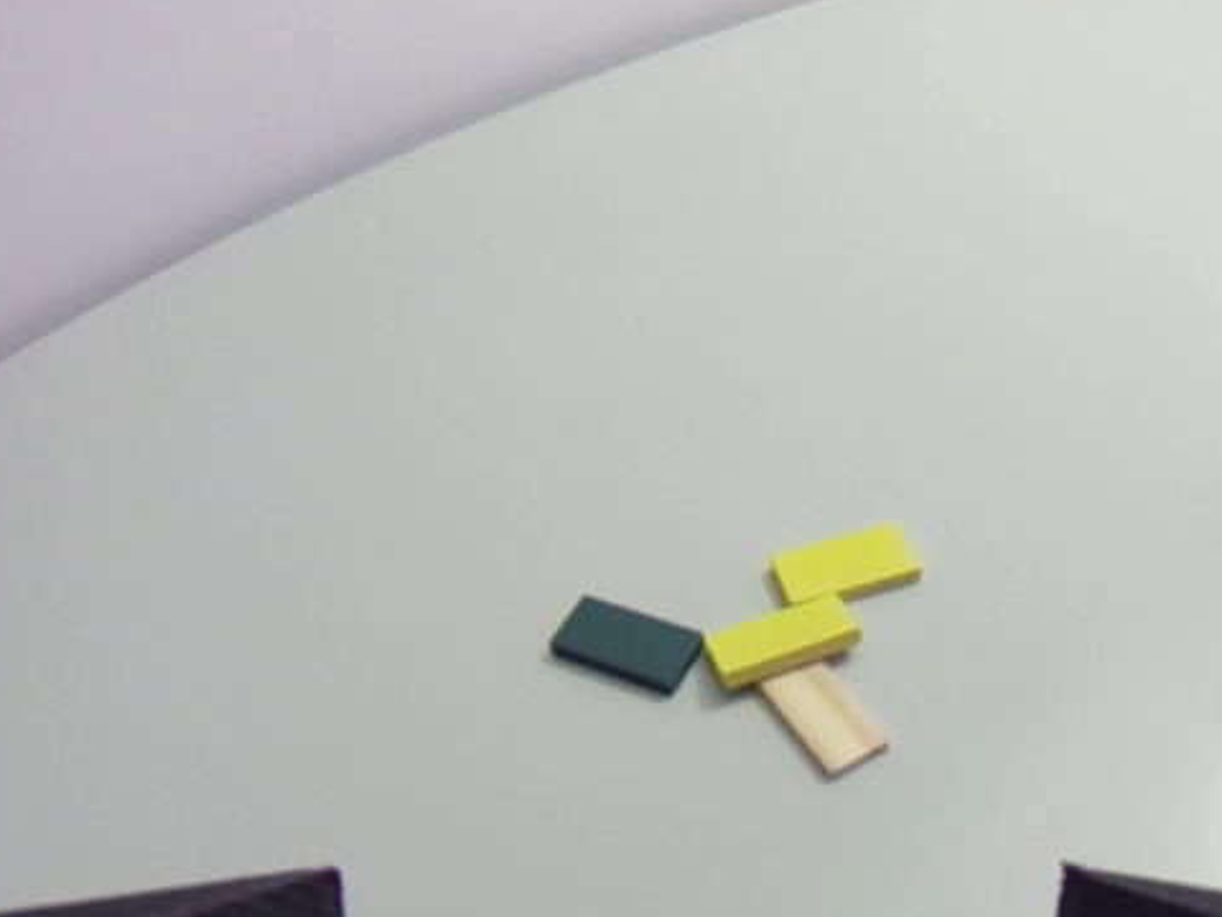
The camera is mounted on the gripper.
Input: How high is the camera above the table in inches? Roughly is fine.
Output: About 10 in.
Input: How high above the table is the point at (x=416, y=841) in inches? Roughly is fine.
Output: About 0 in.
